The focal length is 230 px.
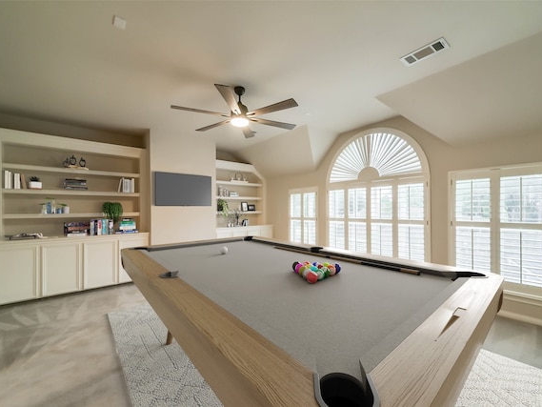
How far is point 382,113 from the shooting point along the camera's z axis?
335 centimetres

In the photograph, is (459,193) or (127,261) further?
(459,193)

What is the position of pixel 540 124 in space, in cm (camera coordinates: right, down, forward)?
(278, -82, 240)

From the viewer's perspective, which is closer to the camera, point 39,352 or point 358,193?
point 39,352

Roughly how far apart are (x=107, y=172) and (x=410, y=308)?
4.28m

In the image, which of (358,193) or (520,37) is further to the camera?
(358,193)

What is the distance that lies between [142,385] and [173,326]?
109 cm

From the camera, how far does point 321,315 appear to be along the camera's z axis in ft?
3.12

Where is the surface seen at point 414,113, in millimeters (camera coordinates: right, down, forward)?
(1754, -1091, 2843)

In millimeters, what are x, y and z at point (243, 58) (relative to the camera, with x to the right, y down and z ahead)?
(-244, -1287, 2079)

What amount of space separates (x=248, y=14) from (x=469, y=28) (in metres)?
1.63

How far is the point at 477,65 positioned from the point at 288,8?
1850 mm

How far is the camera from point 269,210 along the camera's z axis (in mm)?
5891

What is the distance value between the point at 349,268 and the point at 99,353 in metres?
2.25

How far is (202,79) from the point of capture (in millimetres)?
2410

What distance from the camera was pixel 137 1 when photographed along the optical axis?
1.51 metres

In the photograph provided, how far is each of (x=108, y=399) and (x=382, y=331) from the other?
1.85m

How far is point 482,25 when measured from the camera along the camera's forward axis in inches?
66.8

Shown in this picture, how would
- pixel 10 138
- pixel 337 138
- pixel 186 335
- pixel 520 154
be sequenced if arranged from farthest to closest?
pixel 337 138 → pixel 10 138 → pixel 520 154 → pixel 186 335

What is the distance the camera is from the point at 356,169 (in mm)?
4066

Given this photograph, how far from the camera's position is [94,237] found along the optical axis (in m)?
3.51

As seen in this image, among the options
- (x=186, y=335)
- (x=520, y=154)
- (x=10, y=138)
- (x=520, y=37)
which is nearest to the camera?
(x=186, y=335)

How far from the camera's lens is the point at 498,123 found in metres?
2.56
